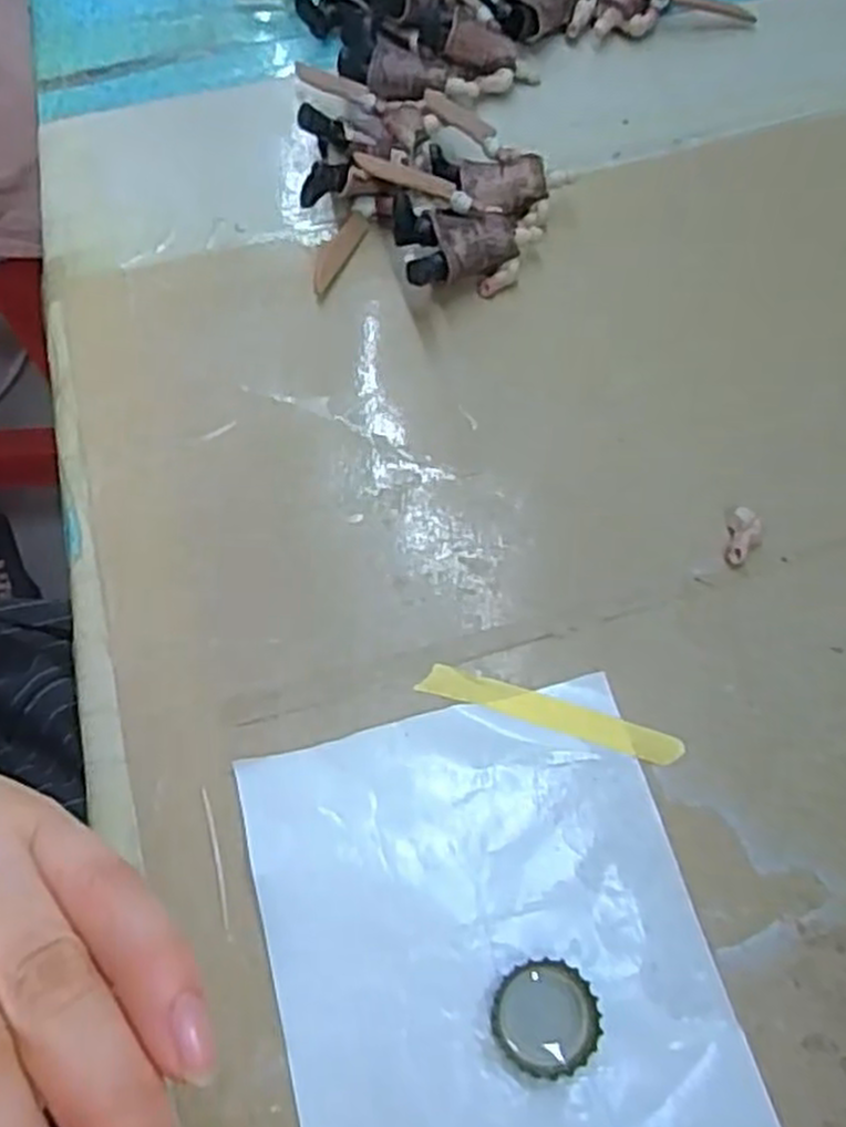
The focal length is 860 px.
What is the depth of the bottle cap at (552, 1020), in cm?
23.2
